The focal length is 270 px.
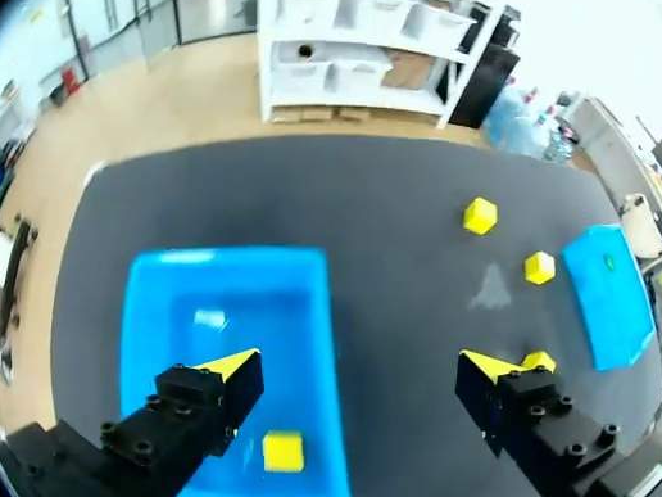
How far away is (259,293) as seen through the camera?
0.835ft

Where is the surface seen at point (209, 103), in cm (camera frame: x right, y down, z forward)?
(-82.4, -95.3, 147.7)

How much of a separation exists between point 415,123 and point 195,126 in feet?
4.510

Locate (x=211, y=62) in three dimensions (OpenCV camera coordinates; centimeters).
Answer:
(-107.5, -158.8, 175.2)

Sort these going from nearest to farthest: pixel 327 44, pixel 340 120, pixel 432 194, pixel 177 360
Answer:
pixel 177 360, pixel 432 194, pixel 327 44, pixel 340 120

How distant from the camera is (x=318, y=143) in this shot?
0.363 m

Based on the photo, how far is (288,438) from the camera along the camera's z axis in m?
0.186

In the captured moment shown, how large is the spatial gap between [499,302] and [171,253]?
1.151 feet

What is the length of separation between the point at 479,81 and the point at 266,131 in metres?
1.324

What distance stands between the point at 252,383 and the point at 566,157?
6.799 feet

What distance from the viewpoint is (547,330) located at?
0.262 m

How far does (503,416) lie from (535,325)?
11.70 inches

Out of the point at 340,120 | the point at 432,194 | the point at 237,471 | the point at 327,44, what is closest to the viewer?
the point at 237,471

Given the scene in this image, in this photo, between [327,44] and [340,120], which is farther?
[340,120]

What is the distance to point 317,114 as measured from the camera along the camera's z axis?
1421 mm

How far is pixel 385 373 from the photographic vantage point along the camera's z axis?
233 millimetres

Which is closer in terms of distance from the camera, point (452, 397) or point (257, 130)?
point (452, 397)

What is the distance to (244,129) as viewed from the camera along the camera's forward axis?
1.389 m

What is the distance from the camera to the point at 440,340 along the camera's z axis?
0.826 ft

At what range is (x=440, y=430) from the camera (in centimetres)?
20.8

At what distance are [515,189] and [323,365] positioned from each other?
413mm

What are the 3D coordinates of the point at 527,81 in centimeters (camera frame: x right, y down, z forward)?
(158.9, -143.4, 148.3)
